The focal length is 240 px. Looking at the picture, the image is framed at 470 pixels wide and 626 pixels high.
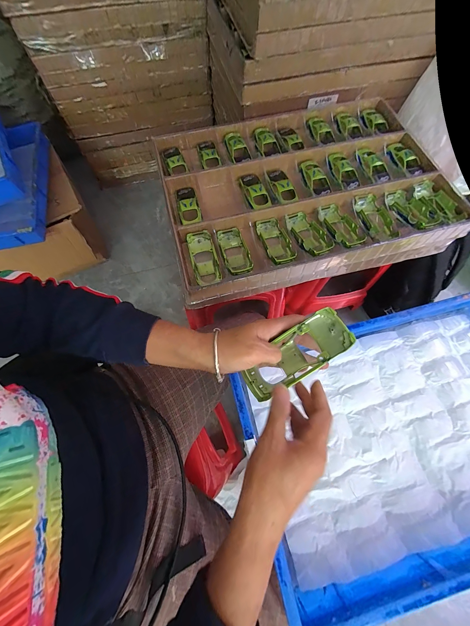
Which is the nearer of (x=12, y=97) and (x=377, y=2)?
(x=377, y=2)

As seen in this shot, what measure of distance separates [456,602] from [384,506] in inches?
32.49

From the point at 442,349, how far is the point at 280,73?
2.705ft

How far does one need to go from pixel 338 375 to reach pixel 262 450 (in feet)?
0.94

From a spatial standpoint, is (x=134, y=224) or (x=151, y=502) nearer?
(x=151, y=502)

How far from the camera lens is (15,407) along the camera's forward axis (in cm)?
18.5

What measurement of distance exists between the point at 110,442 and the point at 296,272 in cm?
42.5

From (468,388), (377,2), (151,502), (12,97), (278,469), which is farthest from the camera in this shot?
(12,97)

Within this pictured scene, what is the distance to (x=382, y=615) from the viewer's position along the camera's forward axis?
318 mm

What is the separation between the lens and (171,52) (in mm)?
905

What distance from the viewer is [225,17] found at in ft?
2.35

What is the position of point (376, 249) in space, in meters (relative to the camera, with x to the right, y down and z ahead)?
(0.297, -0.134, 0.511)

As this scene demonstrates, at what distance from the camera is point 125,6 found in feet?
2.52

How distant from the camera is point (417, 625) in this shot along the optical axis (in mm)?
770

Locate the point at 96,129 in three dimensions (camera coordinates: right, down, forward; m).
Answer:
(-0.612, -0.813, 1.048)

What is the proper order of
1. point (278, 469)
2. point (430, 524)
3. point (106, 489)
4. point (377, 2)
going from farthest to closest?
point (377, 2)
point (430, 524)
point (106, 489)
point (278, 469)

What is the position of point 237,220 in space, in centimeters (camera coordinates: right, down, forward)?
(0.5, -20.5, 53.3)

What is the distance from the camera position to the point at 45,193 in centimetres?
85.4

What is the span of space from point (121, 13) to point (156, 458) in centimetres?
131.4

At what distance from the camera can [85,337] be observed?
285 mm

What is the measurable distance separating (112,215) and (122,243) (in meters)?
0.16

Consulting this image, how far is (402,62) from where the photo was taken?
0.73 m

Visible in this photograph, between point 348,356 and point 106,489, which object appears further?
point 348,356
